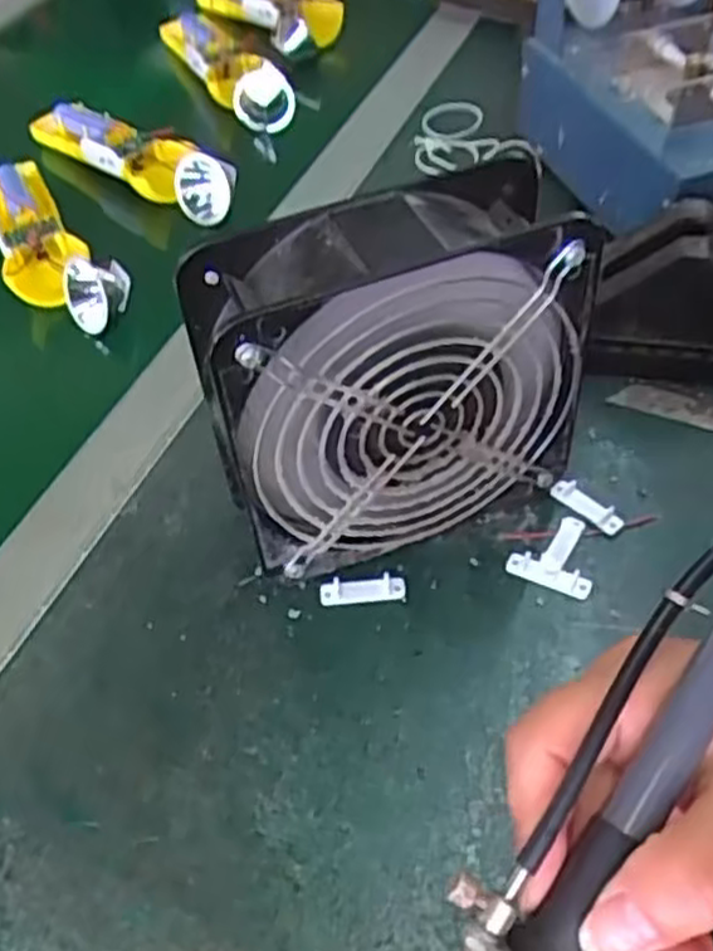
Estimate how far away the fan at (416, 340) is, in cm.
36.7
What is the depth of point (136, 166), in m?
0.630
